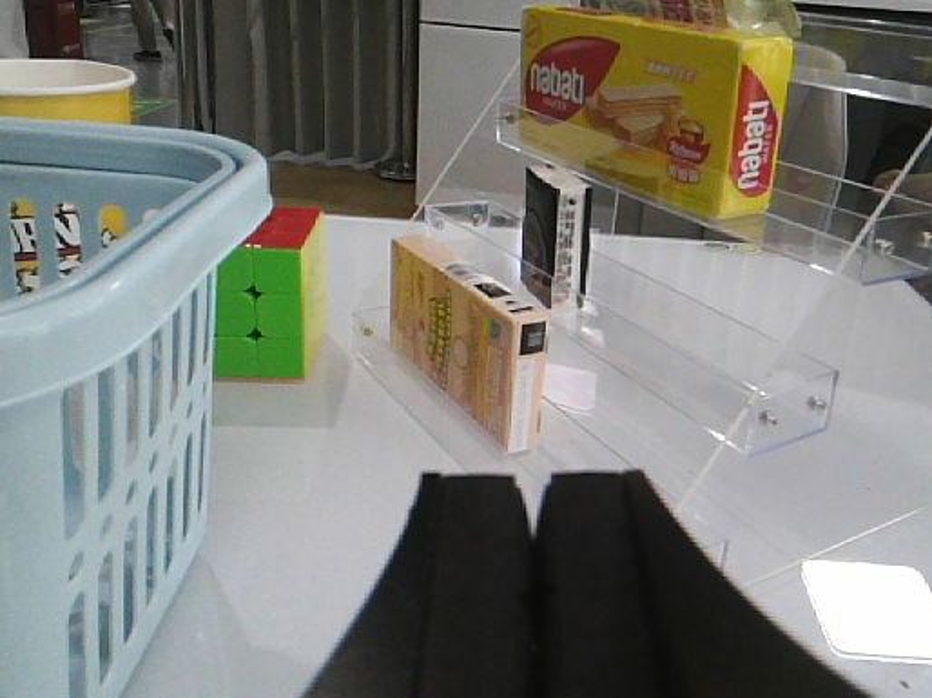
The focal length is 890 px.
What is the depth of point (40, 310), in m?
0.205
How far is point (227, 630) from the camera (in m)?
0.370
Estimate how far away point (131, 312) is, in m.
0.228
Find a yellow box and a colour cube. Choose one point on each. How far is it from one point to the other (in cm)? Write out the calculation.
Yellow box: pixel (664, 109), depth ≈ 47.9 cm
Colour cube: pixel (271, 281), depth ≈ 54.4 cm
Gap in the image plane ≈ 24.6 cm
Depth gap = 54.4 − 47.9 = 6.5 cm
Distance = √(gap in the image plane² + depth gap²) = √(24.6² + 6.5²) = 25.4 cm
